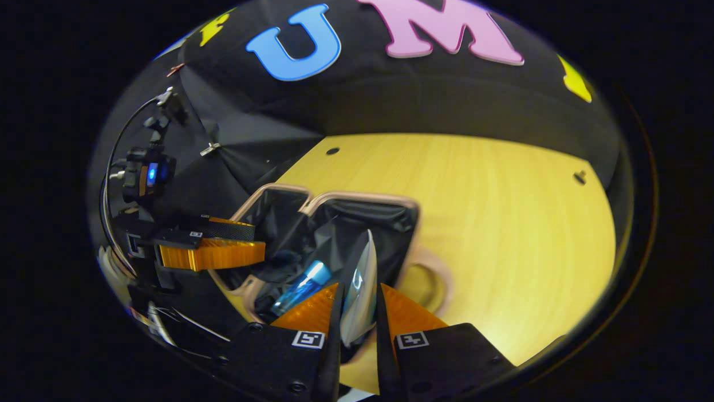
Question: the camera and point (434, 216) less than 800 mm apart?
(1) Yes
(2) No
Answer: 1

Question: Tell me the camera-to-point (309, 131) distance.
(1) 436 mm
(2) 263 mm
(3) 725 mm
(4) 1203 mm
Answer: 3

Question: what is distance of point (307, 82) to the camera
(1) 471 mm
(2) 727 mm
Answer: 1

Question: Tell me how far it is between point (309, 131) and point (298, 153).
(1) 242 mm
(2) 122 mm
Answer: 2

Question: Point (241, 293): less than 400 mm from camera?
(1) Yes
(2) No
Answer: 1

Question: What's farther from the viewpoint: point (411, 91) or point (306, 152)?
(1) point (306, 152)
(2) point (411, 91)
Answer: 1

